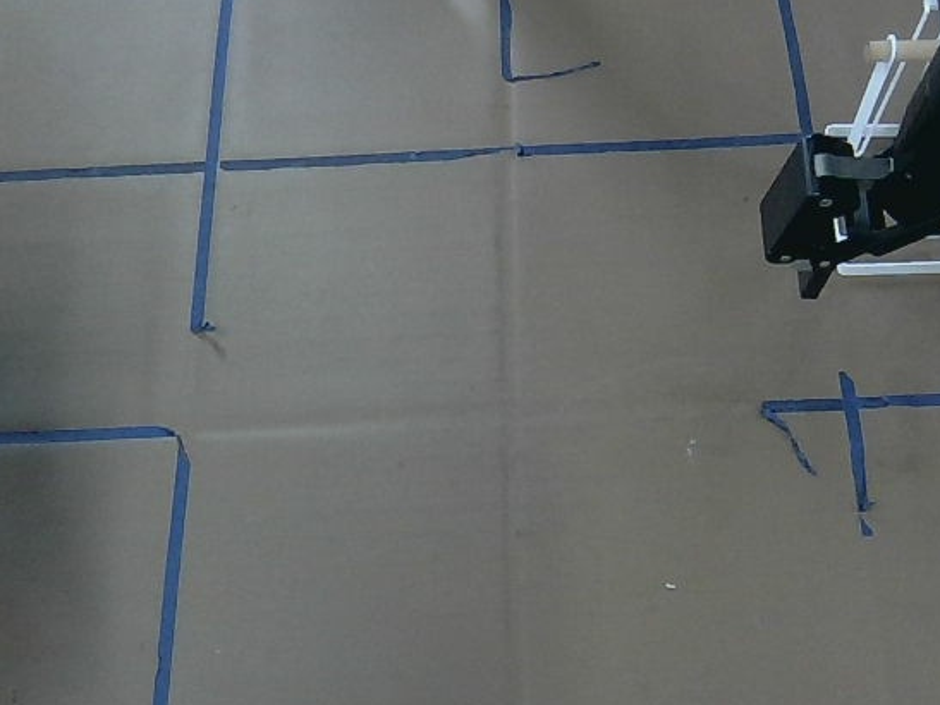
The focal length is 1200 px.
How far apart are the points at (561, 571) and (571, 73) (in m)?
0.44
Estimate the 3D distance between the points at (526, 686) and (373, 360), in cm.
27.4
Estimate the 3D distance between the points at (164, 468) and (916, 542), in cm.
53.8
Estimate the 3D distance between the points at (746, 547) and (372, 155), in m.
0.44
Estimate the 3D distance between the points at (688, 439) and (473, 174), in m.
0.29
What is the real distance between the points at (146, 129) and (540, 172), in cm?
33.5
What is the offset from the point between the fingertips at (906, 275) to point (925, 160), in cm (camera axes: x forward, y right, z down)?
-12.7, -3.8, -2.4
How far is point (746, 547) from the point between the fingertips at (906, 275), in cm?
31.7
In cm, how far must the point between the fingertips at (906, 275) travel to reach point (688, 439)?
32.8
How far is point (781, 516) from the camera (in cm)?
84.1
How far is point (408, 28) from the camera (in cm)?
104.0
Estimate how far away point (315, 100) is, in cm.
101.4
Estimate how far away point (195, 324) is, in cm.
93.6
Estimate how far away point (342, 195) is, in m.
0.98
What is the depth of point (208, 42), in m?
1.04
